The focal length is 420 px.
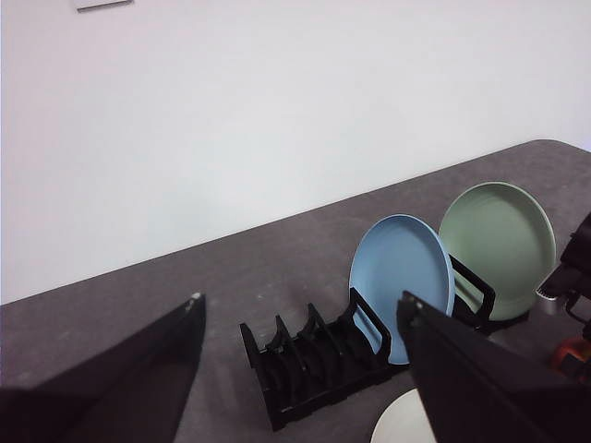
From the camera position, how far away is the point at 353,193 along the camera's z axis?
996 mm

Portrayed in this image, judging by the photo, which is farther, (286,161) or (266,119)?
(286,161)

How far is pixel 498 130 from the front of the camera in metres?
1.050

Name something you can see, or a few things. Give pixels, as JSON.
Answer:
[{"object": "rack", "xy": [305, 361]}]

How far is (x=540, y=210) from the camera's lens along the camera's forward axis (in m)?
0.556

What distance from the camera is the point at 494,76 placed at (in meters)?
0.965

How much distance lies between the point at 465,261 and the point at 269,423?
0.375 metres

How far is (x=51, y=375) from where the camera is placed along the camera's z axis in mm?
648

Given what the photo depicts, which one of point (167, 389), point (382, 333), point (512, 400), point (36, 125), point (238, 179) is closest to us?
point (512, 400)

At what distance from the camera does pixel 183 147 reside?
804mm

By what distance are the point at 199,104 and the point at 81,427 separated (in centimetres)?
76.6

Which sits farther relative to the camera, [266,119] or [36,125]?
[266,119]

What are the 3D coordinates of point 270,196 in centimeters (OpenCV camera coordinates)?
(-7.1, -5.7, 92.0)

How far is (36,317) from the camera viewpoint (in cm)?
76.9

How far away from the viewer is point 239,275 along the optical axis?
800 mm

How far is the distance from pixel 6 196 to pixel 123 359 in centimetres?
80.3

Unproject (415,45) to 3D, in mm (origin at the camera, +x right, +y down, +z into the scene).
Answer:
(231, -363, 866)

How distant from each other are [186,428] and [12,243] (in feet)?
1.636
